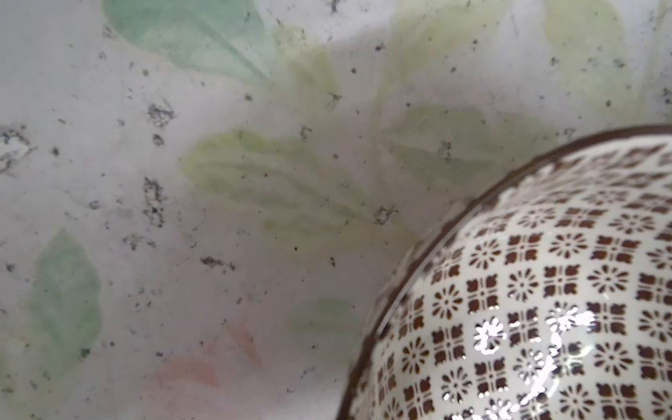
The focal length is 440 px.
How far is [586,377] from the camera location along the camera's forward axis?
0.433ft

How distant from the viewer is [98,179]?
0.380 feet

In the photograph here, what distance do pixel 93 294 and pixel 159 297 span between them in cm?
1.7

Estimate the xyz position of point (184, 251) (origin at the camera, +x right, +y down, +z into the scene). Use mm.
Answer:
(-42, 11, 121)

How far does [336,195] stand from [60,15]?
0.266 feet

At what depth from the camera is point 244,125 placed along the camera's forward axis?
0.397ft

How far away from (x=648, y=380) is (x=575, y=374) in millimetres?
19

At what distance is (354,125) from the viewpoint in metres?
0.126

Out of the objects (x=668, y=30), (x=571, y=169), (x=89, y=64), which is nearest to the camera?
(x=571, y=169)

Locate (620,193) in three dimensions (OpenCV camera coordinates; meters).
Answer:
(0.064, -0.004, 0.098)

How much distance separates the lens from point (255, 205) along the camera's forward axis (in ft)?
0.406

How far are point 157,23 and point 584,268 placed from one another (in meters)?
0.133

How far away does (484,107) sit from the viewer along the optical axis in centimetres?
13.3

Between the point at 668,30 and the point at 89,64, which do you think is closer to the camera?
the point at 89,64

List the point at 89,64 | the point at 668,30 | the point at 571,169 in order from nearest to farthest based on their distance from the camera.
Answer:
the point at 571,169 < the point at 89,64 < the point at 668,30

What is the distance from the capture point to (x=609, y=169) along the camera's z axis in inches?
3.26

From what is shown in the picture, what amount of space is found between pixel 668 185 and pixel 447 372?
0.238ft

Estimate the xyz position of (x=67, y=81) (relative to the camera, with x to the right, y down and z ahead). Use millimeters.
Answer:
(-67, -30, 113)

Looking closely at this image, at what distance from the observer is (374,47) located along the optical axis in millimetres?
125

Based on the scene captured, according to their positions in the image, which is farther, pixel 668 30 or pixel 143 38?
pixel 668 30

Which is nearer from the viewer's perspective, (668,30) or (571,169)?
(571,169)

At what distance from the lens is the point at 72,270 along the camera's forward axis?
0.117 metres

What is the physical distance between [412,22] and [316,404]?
109 mm
